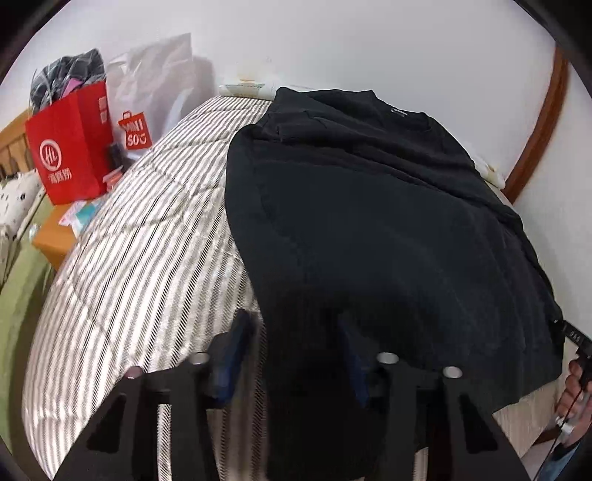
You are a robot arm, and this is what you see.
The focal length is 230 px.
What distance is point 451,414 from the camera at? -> Approx. 4.6 cm
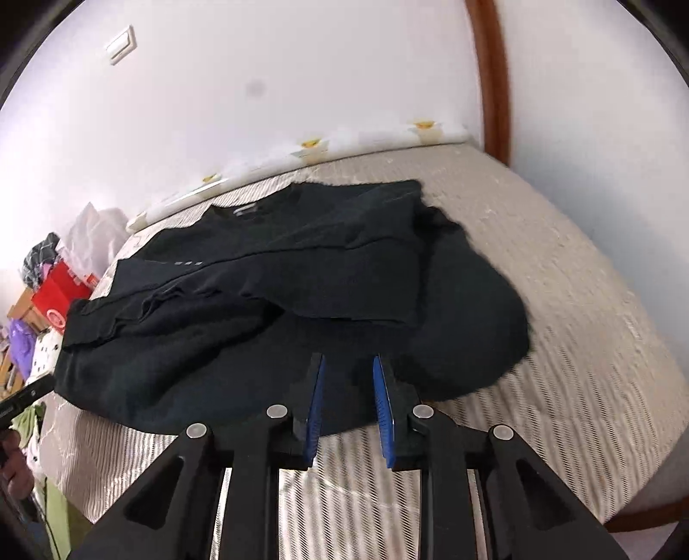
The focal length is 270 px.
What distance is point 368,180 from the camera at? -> Approx. 40.9 cm
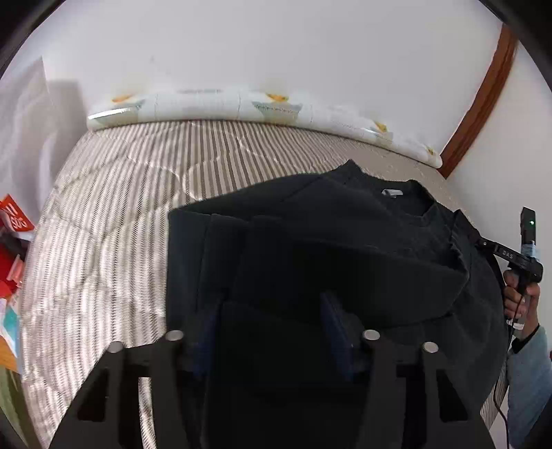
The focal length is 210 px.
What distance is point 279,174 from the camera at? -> Approx. 25.8 cm
